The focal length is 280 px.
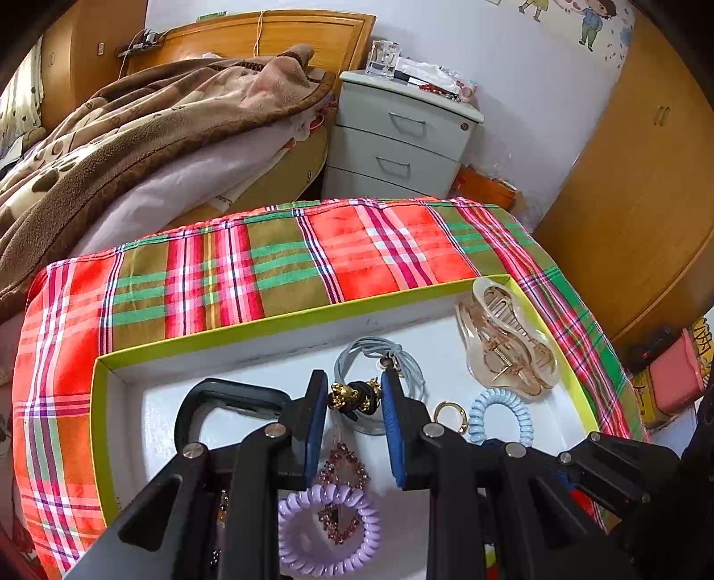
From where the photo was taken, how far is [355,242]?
21.3 cm

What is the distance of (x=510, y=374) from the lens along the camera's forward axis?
5.88 inches

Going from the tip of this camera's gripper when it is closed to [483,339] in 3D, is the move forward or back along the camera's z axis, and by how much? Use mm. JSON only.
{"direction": "forward", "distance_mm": 27}

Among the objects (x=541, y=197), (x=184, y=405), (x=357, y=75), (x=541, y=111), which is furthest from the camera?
(x=541, y=197)

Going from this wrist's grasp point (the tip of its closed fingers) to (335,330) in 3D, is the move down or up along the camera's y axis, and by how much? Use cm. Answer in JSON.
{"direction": "up", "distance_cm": 2.1}

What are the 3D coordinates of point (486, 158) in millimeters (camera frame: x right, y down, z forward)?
(532, -594, 886)

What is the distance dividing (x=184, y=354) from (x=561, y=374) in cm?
24.0

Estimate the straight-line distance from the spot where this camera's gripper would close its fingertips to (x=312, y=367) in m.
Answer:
0.028

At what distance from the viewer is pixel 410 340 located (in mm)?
172

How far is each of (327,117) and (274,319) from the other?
2.541 feet

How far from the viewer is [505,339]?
14.5 cm

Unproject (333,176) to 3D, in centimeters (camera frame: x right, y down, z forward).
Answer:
(-6.2, -40.6, 78.7)

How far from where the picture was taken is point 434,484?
6.0 cm

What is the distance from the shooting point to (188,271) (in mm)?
168

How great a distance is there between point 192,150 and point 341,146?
1.657ft

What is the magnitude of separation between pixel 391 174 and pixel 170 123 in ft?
2.018

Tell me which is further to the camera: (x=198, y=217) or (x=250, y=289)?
(x=198, y=217)

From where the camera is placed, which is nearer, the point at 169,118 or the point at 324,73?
the point at 169,118

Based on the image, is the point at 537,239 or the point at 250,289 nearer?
the point at 250,289

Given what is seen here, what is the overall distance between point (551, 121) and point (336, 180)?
101.6 cm

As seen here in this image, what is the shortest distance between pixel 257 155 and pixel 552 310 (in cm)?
51.4

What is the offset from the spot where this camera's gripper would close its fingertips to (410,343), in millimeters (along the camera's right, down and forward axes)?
(37, -12, 40)

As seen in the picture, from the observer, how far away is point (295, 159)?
0.606 m

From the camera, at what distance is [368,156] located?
2.347 feet

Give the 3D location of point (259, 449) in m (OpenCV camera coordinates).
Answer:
(-0.027, 0.041, 0.069)

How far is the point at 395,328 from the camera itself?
6.79 inches

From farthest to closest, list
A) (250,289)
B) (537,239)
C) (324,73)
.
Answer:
(537,239), (324,73), (250,289)
